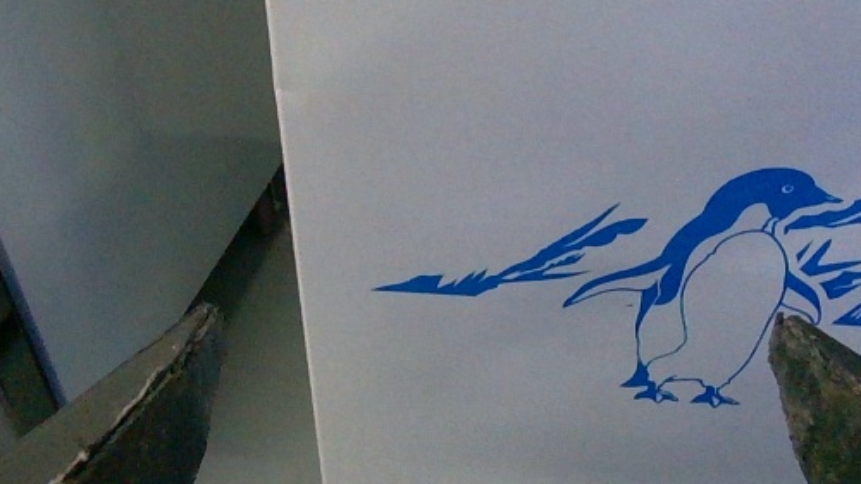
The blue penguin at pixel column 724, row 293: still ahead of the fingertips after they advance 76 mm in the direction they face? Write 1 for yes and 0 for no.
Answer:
1
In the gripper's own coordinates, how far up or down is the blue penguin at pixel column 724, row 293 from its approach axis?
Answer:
down: 4.4 in
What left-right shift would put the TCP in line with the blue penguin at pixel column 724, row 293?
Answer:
right: 4.4 in
